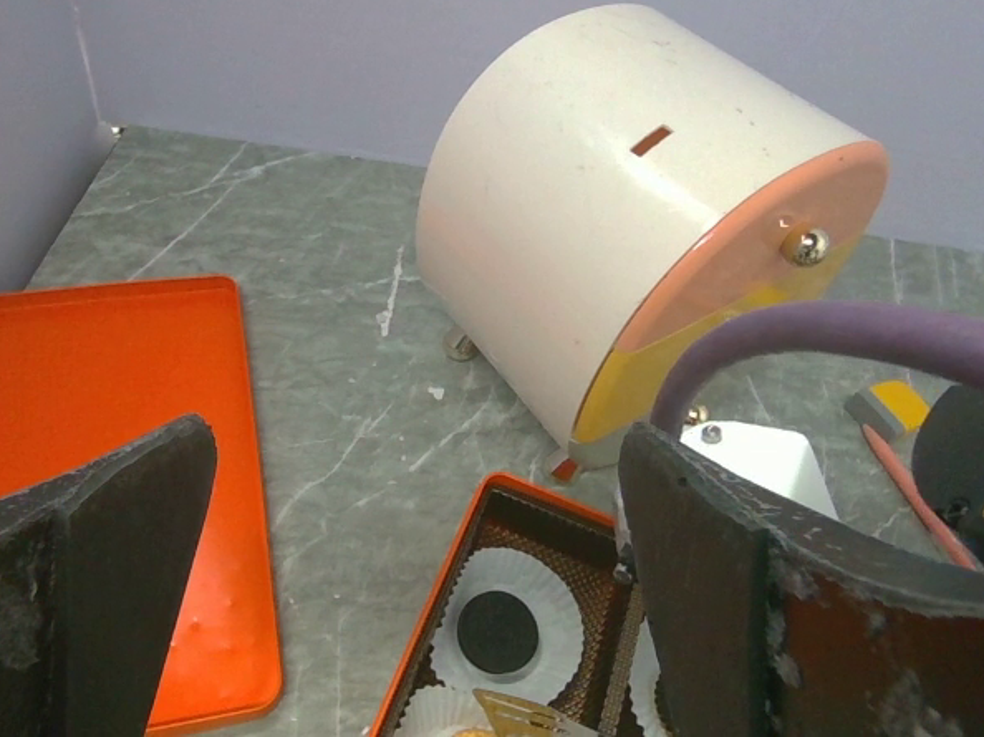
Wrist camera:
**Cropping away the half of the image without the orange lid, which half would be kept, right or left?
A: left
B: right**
A: left

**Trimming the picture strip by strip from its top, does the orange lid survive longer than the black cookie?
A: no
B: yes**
A: no

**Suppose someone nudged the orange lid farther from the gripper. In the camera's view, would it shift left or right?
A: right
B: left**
B: left

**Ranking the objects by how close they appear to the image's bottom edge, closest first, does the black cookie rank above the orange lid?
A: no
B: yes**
B: yes

